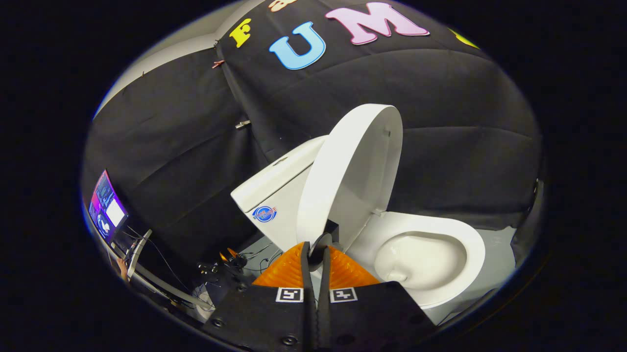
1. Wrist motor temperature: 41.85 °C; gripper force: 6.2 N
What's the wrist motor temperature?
41.85 °C
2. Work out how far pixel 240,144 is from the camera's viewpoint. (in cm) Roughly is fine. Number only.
110
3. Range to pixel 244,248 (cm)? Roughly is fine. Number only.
116
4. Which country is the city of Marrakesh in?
Marrakesh is in Morocco.
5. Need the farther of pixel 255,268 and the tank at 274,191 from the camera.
pixel 255,268
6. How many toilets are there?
There is one toilet.
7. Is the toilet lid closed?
No, the toilet lid is raised.
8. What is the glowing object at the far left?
A lit screen
